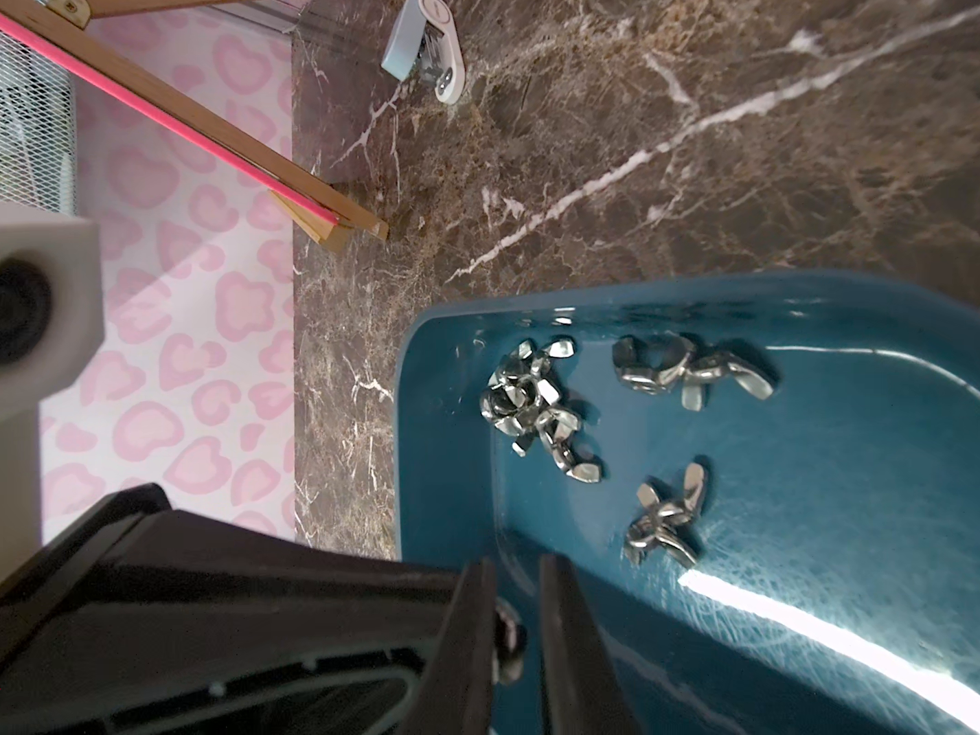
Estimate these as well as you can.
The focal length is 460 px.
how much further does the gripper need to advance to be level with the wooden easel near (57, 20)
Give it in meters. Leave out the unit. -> 0.230
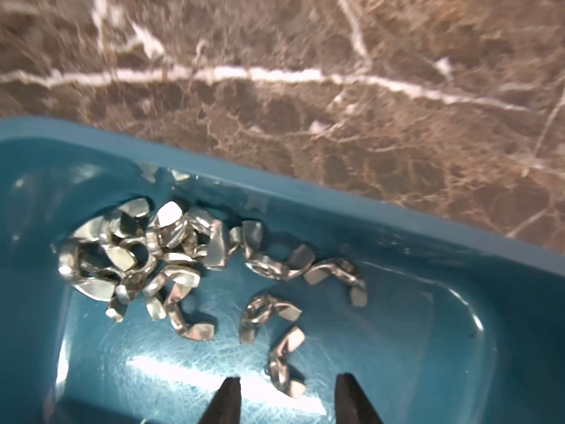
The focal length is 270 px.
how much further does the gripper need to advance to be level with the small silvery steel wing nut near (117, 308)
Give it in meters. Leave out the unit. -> 0.041
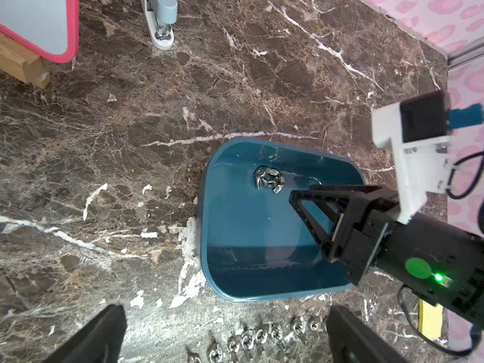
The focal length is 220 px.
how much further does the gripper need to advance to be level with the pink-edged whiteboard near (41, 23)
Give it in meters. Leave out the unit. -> 0.126
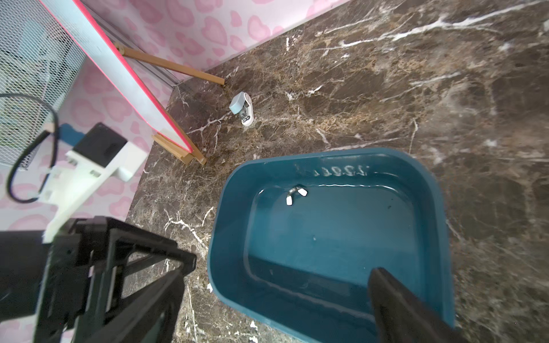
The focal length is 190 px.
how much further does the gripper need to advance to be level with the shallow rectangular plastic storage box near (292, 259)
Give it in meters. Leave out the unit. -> 0.119
